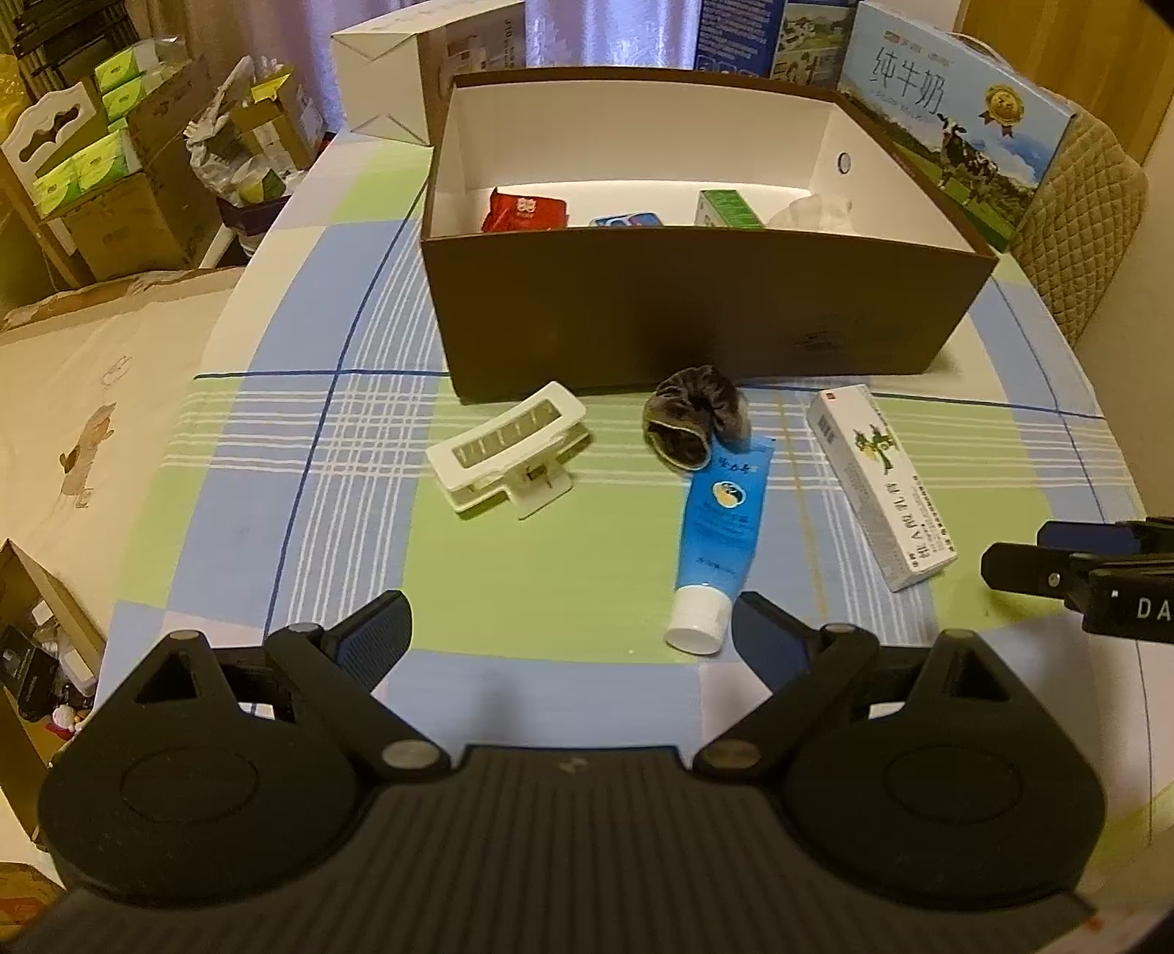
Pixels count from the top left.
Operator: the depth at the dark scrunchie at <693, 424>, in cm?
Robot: The camera is 27.8 centimetres from the dark scrunchie at <693, 424>.
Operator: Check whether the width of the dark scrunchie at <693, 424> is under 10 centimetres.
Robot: yes
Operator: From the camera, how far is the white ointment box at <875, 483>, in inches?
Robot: That's 10.8 inches.
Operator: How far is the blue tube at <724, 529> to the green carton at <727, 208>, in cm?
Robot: About 23.0 centimetres, straight-line.
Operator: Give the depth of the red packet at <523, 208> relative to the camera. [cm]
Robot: 38.6 centimetres or so.
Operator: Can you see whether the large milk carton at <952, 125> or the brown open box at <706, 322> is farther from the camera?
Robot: The large milk carton is further away.
